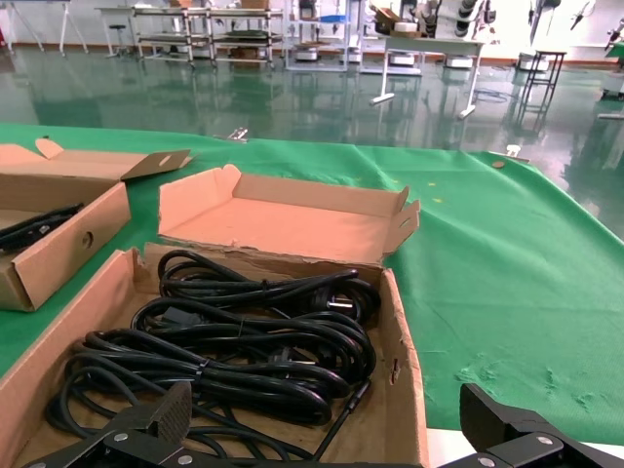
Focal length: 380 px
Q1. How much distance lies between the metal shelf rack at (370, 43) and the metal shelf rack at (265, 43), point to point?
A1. about 1193 mm

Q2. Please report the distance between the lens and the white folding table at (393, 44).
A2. about 2824 mm

